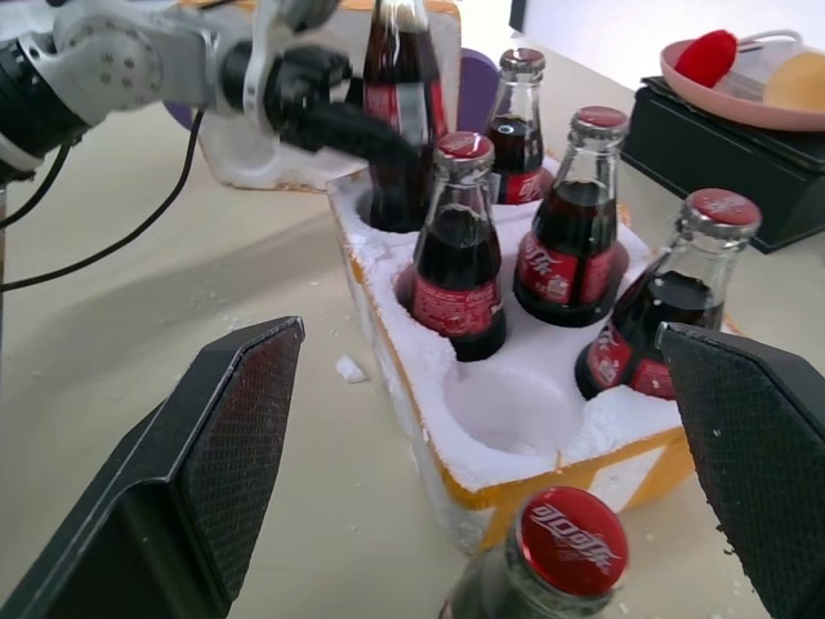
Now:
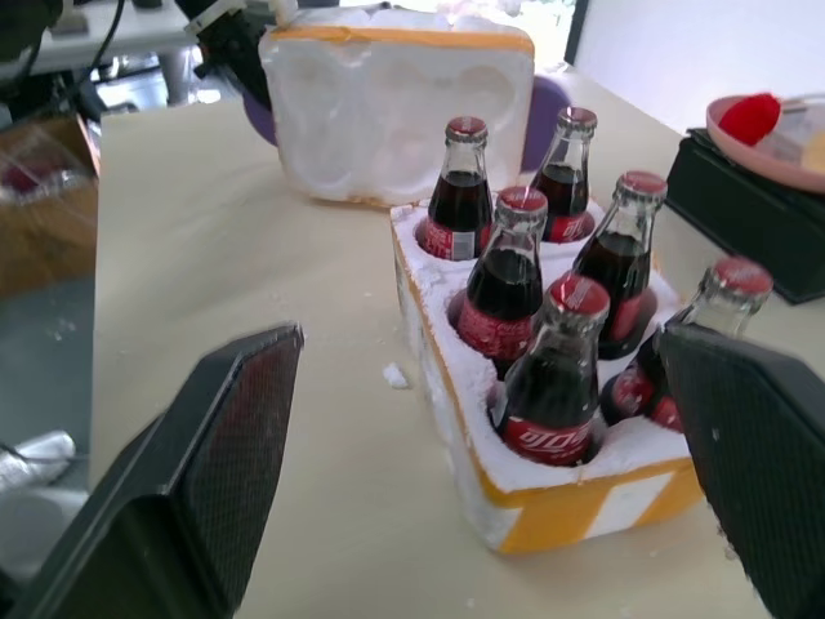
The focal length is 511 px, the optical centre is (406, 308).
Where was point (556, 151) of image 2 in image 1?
[502, 101]
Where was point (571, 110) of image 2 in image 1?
[515, 53]
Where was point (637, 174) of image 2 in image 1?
[593, 109]
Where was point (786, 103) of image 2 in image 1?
[741, 43]
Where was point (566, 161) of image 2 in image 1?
[515, 112]
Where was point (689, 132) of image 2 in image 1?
[643, 81]
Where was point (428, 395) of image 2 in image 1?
[386, 386]
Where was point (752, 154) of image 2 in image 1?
[712, 94]
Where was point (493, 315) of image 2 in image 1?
[443, 286]
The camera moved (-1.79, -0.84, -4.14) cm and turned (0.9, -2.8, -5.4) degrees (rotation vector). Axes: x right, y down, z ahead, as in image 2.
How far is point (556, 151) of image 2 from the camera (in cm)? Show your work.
Match in image 1: (502, 101)
Lens distortion: small
Without the rotation = (502, 101) rotated by (-0.9, 2.8, 5.4) degrees = (546, 119)
Shift in y = 119 - 151 = -32 px
Pixels from centre = 119 - 308 = -189 px
Depth = (focal length * move down - pixels from centre * move ahead) / shift = (511 * (-0.84) - (-189) * (-4.14)) / (-32) = (-429.24 - 782.46) / (-32) = -1211.7 / (-32) = 37.9 cm
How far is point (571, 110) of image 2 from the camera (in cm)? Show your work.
Match in image 1: (515, 53)
Lens distortion: small
Without the rotation = (515, 53) rotated by (-0.9, 2.8, 5.4) degrees = (564, 72)
Shift in y = 72 - 110 = -38 px
Pixels from centre = 72 - 308 = -236 px
Depth = (focal length * move down - pixels from centre * move ahead) / shift = (511 * (-0.84) - (-236) * (-4.14)) / (-38) = (-429.24 - 977.04) / (-38) = -1406.28 / (-38) = 37.0 cm
